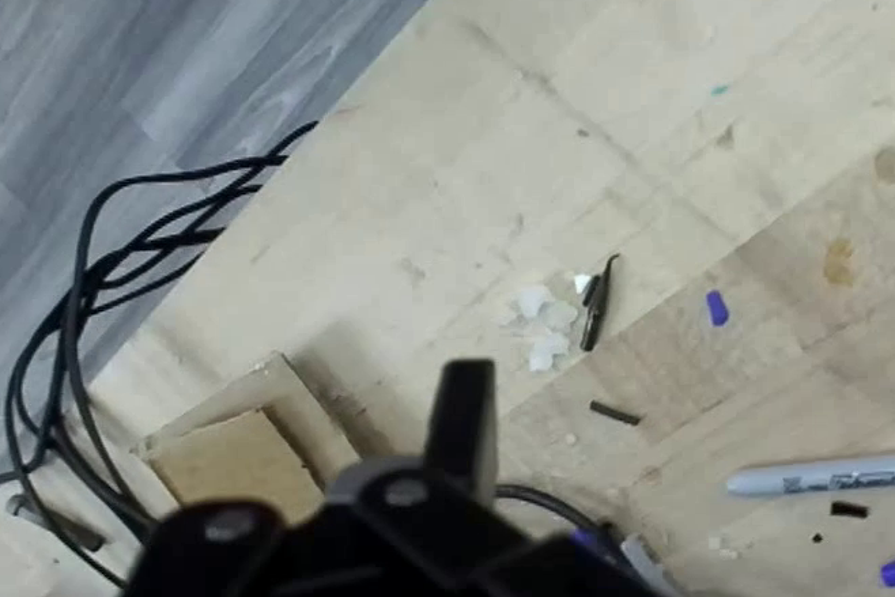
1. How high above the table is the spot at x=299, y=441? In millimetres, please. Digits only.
21
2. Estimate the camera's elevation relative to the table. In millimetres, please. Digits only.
323
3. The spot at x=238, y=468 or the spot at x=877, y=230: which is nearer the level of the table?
spot at x=877, y=230
